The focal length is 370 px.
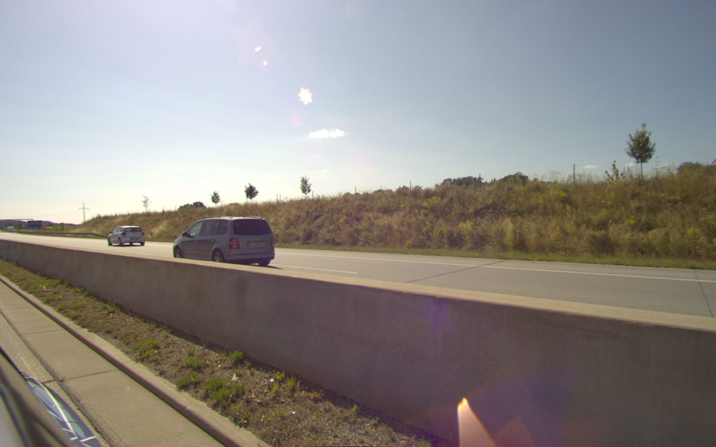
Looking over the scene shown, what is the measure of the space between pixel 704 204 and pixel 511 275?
11.3 m

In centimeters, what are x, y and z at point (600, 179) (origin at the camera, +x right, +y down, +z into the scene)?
(1246, -208, 1870)

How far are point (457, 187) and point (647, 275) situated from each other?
15270mm

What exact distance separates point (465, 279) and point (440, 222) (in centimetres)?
1267

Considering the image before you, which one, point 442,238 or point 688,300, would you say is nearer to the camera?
point 688,300

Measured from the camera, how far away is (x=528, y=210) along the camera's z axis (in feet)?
63.5

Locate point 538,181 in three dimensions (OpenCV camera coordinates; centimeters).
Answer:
(1053, -227, 2106)

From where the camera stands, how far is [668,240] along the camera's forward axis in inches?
551

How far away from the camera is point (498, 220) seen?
65.5ft

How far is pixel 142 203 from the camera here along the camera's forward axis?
76287 mm

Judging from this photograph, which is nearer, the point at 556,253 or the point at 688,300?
the point at 688,300

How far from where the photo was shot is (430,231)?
69.6ft

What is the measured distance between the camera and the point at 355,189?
29548 millimetres

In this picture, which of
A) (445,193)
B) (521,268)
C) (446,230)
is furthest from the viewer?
(445,193)

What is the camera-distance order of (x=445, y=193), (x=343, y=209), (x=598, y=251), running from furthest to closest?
(x=343, y=209) > (x=445, y=193) > (x=598, y=251)

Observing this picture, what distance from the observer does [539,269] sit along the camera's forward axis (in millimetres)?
10746

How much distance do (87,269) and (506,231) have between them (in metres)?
16.9

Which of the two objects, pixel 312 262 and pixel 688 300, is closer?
pixel 688 300

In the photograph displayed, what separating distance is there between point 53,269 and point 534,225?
18.7 m

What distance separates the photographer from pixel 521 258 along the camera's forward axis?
13.7m

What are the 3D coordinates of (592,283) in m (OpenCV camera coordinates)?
(5.08, 1.27, 7.87)

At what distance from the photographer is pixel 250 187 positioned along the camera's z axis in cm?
4939

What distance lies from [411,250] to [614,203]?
9.38m
